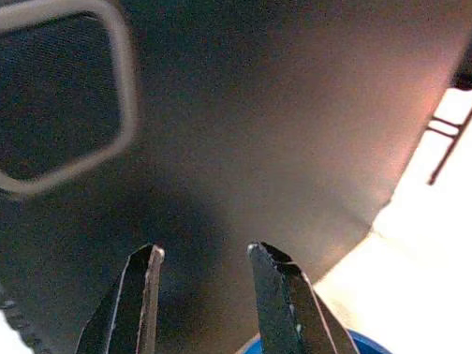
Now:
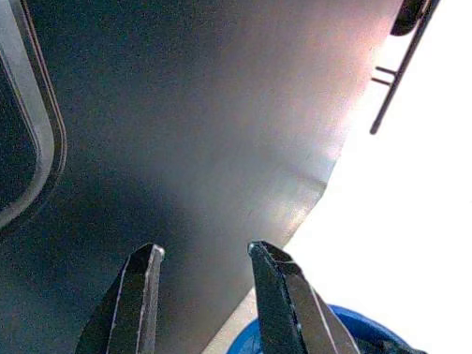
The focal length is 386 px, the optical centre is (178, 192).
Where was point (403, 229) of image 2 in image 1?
[449, 281]
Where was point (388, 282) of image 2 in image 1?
[425, 330]
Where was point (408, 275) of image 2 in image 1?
[449, 328]
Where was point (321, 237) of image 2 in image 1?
[360, 276]
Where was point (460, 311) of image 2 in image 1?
out of view
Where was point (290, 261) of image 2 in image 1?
on the gripper
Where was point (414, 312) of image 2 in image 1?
out of view
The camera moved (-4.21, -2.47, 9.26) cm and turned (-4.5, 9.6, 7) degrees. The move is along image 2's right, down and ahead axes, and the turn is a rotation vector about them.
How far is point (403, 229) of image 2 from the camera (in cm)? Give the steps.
Same point in image 1: (449, 281)
Lens distortion: small
With the camera's turn undone = (449, 281) rotated by (4.5, -9.6, -7) degrees = (366, 216)
Shift in x = 366 - 403 = -37 px
Pixels from centre = 366 - 178 = 188 px
Depth = (focal length · move right - pixels from centre · move ahead) / shift = (386 · (-4.21) - 188 · 9.26) / (-37) = (-1625.06 - 1740.88) / (-37) = -3365.94 / (-37) = 91.0 cm
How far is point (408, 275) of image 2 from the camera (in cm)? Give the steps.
Same point in image 1: (449, 328)
Lens distortion: small
With the camera's turn undone = (449, 328) rotated by (4.5, -9.6, -7) degrees = (369, 257)
Shift in x = 369 - 408 = -39 px
Pixels from centre = 369 - 178 = 191 px
Depth = (focal length · move right - pixels from centre · move ahead) / shift = (386 · (-4.21) - 191 · 9.26) / (-39) = (-1625.06 - 1768.66) / (-39) = -3393.72 / (-39) = 87.0 cm
